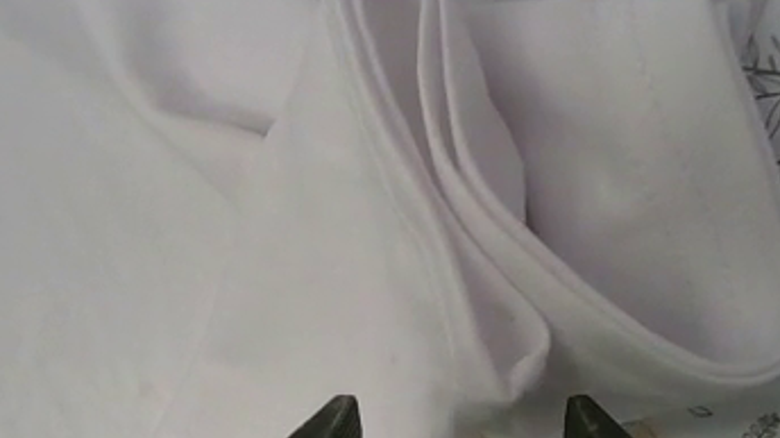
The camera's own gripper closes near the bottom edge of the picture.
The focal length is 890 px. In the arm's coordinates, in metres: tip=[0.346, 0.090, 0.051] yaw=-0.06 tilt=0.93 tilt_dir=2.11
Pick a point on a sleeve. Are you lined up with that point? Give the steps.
Sleeve: at (626, 182)
Where the gripper would land, going straight down: (581, 374)
Gap right in the picture ≈ 0.016 m
Gap up in the picture ≈ 0.039 m
Picture right, in the arm's axes = (cos(yaw), sin(yaw)) = (cos(-0.06), sin(-0.06)) = (0.998, -0.060)
Picture up, in the arm's axes = (-sin(yaw), cos(yaw)) = (0.060, 0.998)
Move = gap right * picture right + gap up * picture up = 0.016 * (0.998, -0.060) + 0.039 * (0.060, 0.998) = (0.018, 0.038) m
Goal = tip + move = (0.346, 0.090) + (0.018, 0.038) = (0.364, 0.128) m
Distance to move = sqrt(0.018^2 + 0.038^2) = 0.042 m
Lined up (within 0.02 m)? 0.042 >= 0.02, so no
